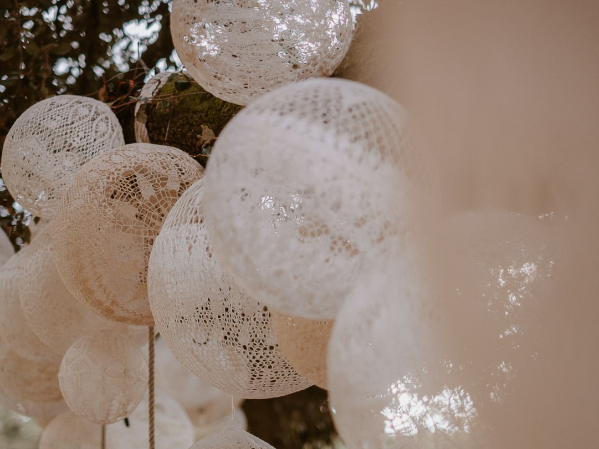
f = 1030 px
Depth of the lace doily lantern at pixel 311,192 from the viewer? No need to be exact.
About 1.6 metres from the camera.

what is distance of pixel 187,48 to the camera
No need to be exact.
The depth is 2.1 metres.

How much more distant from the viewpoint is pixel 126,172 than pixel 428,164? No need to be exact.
0.7 metres.

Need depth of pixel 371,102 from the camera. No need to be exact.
1.6 metres.

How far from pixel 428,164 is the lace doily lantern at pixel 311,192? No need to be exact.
I'd say 0.2 metres.

